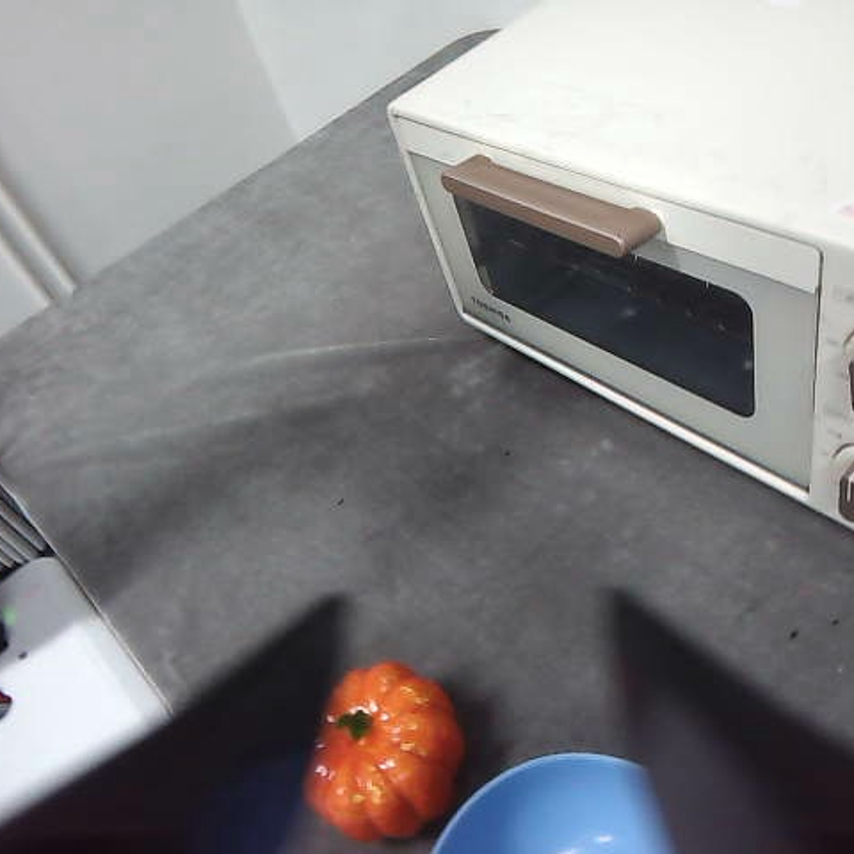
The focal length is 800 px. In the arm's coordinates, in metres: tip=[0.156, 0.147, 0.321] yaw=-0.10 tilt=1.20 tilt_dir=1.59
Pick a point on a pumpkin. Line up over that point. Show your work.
Pumpkin: pixel (386, 753)
Where the gripper would land: below the picture
Offset right in the picture ≈ -0.111 m
Offset up in the picture ≈ 0.098 m
Picture right, in the arm's axes = (cos(yaw), sin(yaw)) = (cos(-0.10), sin(-0.10)) = (0.995, -0.100)
Picture up, in the arm's axes = (-sin(yaw), cos(yaw)) = (0.100, 0.995)
Move = offset right * picture right + offset up * picture up = -0.111 * (0.995, -0.100) + 0.098 * (0.100, 0.995) = (-0.101, 0.109) m
Goal = tip + move = (0.156, 0.147) + (-0.101, 0.109) = (0.055, 0.256) m
Length of the move = sqrt((-0.101)^2 + 0.109^2) = 0.149 m
Lined up already (within 0.02 m)? 0.149 >= 0.02, so no
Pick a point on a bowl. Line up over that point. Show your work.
Bowl: pixel (555, 815)
Where the gripper would land: below the picture
Offset right in the picture ≈ -0.040 m
Offset up in the picture ≈ 0.073 m
Picture right, in the arm's axes = (cos(yaw), sin(yaw)) = (cos(-0.10), sin(-0.10)) = (0.995, -0.100)
Picture up, in the arm's axes = (-sin(yaw), cos(yaw)) = (0.100, 0.995)
Move = offset right * picture right + offset up * picture up = -0.040 * (0.995, -0.100) + 0.073 * (0.100, 0.995) = (-0.033, 0.077) m
Goal = tip + move = (0.156, 0.147) + (-0.033, 0.077) = (0.123, 0.224) m
Length of the move = sqrt((-0.033)^2 + 0.077^2) = 0.084 m
Lined up already (within 0.02 m)? 0.084 >= 0.02, so no
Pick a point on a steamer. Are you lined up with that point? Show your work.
Steamer: pixel (725, 251)
Where the gripper would land: below the picture
Offset right in the picture ≈ 0.083 m
Offset up in the picture ≈ 0.243 m
Picture right, in the arm's axes = (cos(yaw), sin(yaw)) = (cos(-0.10), sin(-0.10)) = (0.995, -0.100)
Picture up, in the arm's axes = (-sin(yaw), cos(yaw)) = (0.100, 0.995)
Move = offset right * picture right + offset up * picture up = 0.083 * (0.995, -0.100) + 0.243 * (0.100, 0.995) = (0.107, 0.233) m
Goal = tip + move = (0.156, 0.147) + (0.107, 0.233) = (0.263, 0.380) m
Length of the move = sqrt(0.107^2 + 0.233^2) = 0.256 m
Lined up (within 0.02 m)? 0.256 >= 0.02, so no
